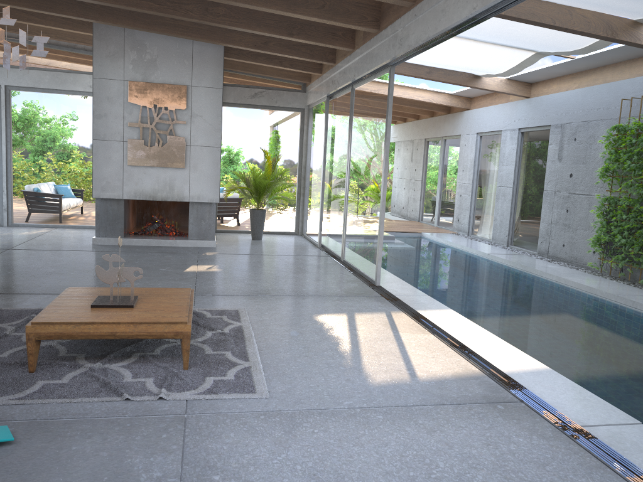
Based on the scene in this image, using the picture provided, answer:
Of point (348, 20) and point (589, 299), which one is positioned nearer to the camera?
point (348, 20)

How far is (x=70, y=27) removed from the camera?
29.9 ft

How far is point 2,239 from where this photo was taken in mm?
9203

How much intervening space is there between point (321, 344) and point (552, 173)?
24.4 ft

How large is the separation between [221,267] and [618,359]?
4987mm

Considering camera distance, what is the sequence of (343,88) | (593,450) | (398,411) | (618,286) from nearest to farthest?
(593,450) < (398,411) < (618,286) < (343,88)

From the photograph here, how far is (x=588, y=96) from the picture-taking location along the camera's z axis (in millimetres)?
9416

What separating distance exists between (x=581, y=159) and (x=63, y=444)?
919cm

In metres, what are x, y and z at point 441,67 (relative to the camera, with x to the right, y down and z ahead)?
(2.25, -3.27, 10.48)

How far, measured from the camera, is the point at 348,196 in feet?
28.2

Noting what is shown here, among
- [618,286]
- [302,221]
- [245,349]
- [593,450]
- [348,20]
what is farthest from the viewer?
[302,221]

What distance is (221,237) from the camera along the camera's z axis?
1094cm

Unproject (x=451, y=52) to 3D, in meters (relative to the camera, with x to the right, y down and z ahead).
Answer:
(2.13, -3.10, 9.15)

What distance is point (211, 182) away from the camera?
9454 mm

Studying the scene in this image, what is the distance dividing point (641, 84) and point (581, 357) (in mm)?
5387

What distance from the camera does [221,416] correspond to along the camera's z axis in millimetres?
3211

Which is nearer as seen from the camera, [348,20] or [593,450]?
[593,450]

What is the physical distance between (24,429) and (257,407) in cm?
125

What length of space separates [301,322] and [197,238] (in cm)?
489

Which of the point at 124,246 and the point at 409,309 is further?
the point at 124,246

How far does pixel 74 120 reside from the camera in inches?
428

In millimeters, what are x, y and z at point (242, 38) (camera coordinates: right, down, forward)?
(-1234, -3147, 8652)

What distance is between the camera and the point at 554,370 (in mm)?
4485
